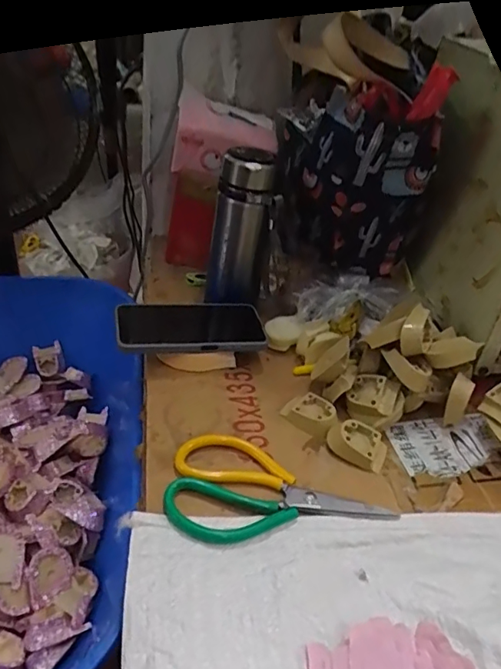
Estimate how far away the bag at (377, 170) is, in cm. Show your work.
Edge pixels: (370, 83), (370, 277)
Physical size ≈ 22.2 cm
Apparent size = 277 - 83 = 194 px
Focal length ≈ 520 px
Distance from the camera = focal length * physical size / apparent size = 520 * 22.2 / 194 = 59.5 cm
